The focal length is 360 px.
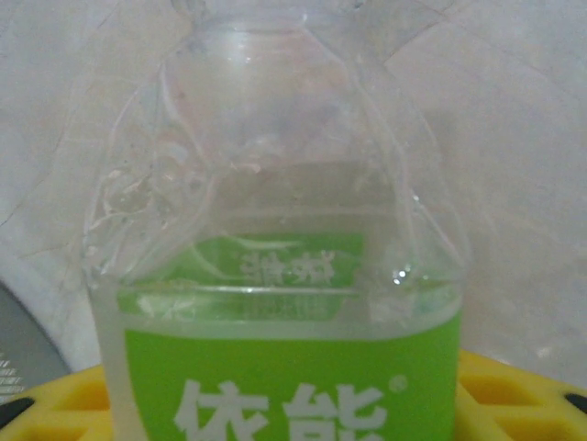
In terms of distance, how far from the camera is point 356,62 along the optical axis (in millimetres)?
101

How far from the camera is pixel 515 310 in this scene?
9.9 centimetres

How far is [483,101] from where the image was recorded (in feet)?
0.30

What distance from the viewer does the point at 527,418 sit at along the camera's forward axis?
0.185ft

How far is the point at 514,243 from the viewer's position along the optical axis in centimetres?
9.6

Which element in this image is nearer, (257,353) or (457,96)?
(257,353)

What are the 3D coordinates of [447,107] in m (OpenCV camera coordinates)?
(0.042, -0.030, 0.095)

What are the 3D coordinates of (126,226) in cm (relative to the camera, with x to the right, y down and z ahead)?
(-6.0, 0.2, 13.1)

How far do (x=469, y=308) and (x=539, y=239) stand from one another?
0.03 metres

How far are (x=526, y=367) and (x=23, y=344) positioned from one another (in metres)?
0.18

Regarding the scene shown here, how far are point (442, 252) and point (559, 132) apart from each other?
41 mm

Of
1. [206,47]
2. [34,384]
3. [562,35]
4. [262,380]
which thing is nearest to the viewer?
[262,380]

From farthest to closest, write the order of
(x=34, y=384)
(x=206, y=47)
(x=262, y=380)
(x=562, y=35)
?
1. (x=34, y=384)
2. (x=206, y=47)
3. (x=562, y=35)
4. (x=262, y=380)

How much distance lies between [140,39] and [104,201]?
58mm

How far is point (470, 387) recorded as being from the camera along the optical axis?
0.07 m

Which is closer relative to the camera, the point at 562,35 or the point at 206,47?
the point at 562,35

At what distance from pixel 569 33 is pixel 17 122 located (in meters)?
0.18

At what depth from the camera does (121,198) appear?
13.1 cm

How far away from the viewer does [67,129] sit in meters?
0.13

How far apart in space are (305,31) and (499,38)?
50 mm

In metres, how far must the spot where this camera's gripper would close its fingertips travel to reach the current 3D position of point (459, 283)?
0.05

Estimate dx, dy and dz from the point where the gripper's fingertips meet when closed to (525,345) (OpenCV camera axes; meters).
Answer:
(0.065, 0.000, 0.007)

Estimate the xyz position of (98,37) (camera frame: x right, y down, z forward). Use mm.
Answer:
(-64, -62, 120)

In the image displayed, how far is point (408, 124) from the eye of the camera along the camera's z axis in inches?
3.91

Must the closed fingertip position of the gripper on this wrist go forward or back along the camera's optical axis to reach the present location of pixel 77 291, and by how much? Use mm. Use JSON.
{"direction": "forward", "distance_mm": 49}

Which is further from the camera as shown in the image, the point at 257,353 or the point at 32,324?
the point at 32,324

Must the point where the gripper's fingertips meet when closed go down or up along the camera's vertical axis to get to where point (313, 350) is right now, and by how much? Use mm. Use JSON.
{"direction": "up", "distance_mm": 18}
